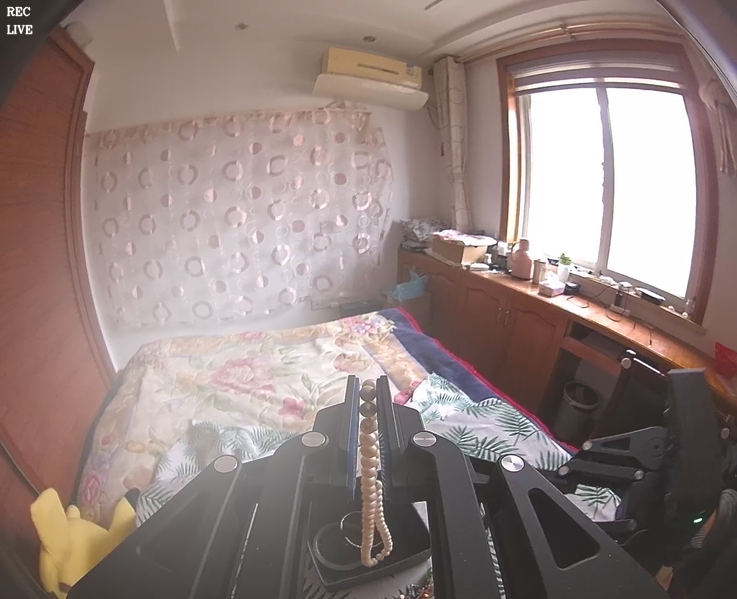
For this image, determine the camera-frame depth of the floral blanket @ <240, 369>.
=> 1.08 m
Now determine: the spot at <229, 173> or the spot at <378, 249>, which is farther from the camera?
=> the spot at <378, 249>
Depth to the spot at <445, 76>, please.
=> 1.57 m
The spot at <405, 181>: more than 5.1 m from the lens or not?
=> no
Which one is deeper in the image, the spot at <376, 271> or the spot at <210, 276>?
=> the spot at <376, 271>
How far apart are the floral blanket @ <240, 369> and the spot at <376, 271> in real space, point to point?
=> 1.45 m
